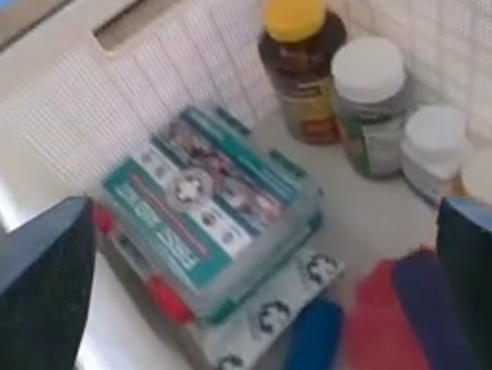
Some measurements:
Input: Once the photo is flipped left to right, which side of the frame holds the white cap near column 369, row 67, left or right?
Output: Left.
Input: Suppose the camera were aimed squarely at the white cap near column 369, row 67. Which way, right or left, should it pan to center the yellow cap near column 292, row 4?
Output: Left.
